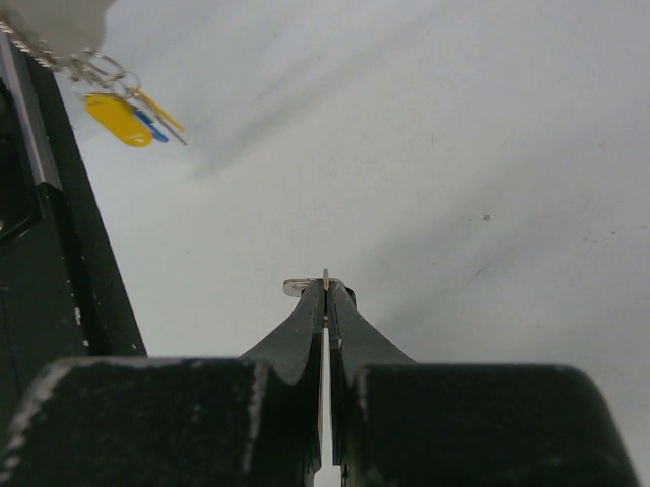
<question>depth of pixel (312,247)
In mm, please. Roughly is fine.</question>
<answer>283</answer>
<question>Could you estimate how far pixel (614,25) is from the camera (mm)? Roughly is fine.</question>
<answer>295</answer>
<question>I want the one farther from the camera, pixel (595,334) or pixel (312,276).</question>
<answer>pixel (312,276)</answer>
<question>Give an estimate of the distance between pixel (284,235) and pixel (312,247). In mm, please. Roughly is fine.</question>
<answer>24</answer>
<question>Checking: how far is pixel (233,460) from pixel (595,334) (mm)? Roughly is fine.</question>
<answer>251</answer>
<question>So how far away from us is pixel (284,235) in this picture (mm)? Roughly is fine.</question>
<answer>291</answer>
